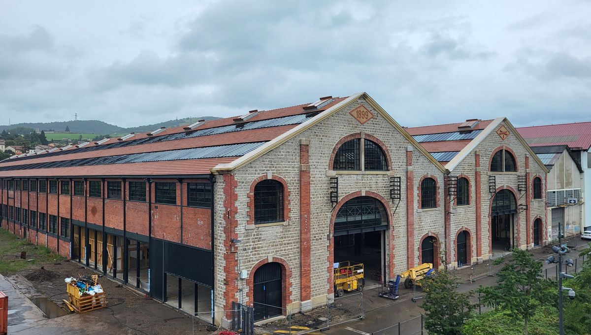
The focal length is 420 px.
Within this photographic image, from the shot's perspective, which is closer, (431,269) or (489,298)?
(489,298)

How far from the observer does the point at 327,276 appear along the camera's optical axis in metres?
24.8

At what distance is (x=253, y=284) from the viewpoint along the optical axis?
21.6 metres

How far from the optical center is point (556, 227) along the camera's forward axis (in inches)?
1812

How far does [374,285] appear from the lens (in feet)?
95.1

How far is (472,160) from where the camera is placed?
35281 millimetres

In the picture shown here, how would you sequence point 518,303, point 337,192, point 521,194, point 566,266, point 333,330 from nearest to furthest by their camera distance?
point 518,303
point 333,330
point 337,192
point 566,266
point 521,194

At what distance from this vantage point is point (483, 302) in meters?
17.4

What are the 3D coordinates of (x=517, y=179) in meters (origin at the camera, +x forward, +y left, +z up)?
(39.69, -21.10, -1.15)

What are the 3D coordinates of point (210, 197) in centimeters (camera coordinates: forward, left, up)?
(2156, 441, -156)

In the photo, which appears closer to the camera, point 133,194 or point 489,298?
point 489,298

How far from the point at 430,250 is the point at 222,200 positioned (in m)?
18.6

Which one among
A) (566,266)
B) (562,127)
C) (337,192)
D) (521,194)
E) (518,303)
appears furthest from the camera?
(562,127)

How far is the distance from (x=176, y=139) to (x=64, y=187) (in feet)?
39.0

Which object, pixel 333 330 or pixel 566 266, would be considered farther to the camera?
pixel 566 266

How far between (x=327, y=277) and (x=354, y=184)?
19.6 feet

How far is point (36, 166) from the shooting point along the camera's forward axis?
179 ft

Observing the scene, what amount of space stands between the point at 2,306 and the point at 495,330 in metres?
23.3

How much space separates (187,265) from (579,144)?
49468 millimetres

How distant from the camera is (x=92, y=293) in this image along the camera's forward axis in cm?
2420

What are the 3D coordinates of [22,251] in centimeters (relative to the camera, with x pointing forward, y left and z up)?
(4200, 2738, -838)

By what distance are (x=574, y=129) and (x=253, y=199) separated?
172ft

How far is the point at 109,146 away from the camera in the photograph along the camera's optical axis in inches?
1977
